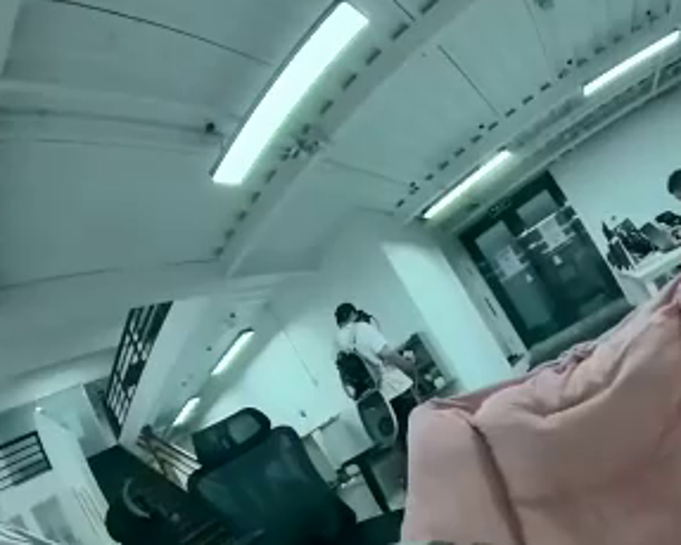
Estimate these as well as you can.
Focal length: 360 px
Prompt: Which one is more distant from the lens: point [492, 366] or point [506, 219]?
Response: point [506, 219]

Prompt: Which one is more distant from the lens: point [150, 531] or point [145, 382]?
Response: point [145, 382]

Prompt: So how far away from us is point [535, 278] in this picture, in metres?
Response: 4.57

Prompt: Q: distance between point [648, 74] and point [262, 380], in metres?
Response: 6.71

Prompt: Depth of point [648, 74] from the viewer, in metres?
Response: 3.41

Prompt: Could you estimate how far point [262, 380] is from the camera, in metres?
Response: 5.20

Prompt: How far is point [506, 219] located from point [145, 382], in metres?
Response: 5.76

